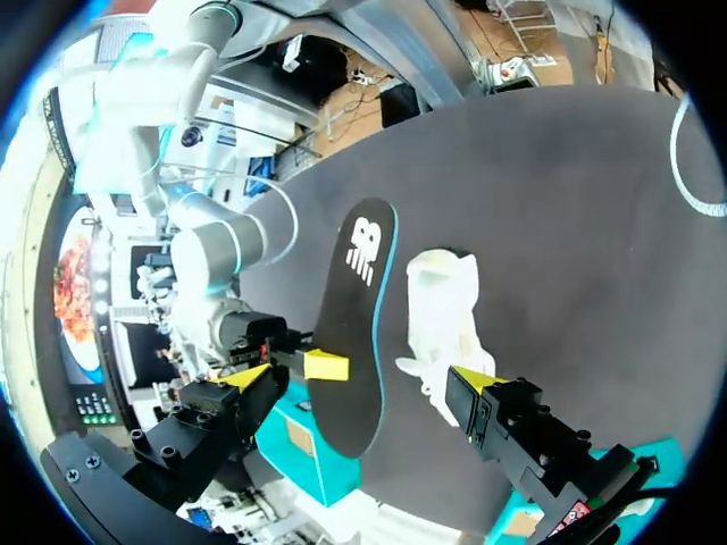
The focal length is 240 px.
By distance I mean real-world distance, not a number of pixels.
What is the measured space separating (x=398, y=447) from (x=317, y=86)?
2461mm

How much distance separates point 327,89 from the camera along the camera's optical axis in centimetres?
167.8

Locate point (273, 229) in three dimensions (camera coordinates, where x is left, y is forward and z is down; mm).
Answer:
(296, 757, -161)

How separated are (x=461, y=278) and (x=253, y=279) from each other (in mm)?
790

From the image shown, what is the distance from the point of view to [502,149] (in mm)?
309

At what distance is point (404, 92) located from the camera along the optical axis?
34.54 inches

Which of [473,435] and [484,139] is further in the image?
[484,139]

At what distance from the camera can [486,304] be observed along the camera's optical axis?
0.342m

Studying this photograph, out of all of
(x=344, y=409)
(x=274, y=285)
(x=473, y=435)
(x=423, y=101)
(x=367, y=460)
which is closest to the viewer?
(x=473, y=435)

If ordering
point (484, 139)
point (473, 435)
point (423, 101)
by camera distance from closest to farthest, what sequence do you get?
point (473, 435) → point (484, 139) → point (423, 101)

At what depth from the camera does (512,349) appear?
0.310 m

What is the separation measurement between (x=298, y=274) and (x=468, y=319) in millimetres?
499

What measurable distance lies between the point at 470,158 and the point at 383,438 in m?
0.612

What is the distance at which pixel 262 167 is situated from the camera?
7.033ft

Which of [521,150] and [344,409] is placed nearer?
[344,409]

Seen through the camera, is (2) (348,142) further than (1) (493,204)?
Yes

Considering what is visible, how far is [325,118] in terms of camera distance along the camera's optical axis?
1.751 meters

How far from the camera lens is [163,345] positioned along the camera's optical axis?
3553 mm

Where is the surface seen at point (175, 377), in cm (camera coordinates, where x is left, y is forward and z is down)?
(368.2, 339.1, 197.1)

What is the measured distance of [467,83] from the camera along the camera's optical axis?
55.0cm

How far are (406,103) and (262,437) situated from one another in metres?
1.491

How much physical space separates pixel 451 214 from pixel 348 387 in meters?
0.324

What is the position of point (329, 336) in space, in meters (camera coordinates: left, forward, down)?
(0.027, 0.202, 0.050)
